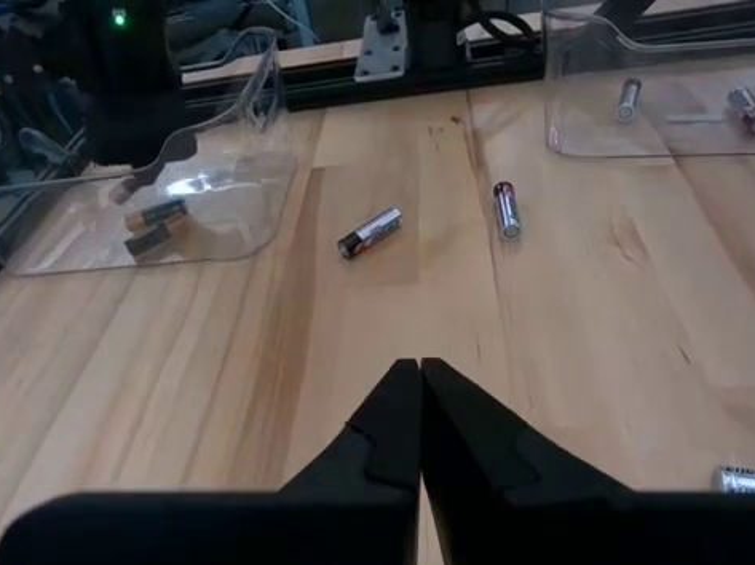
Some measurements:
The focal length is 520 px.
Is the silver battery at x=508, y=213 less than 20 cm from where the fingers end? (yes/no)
No
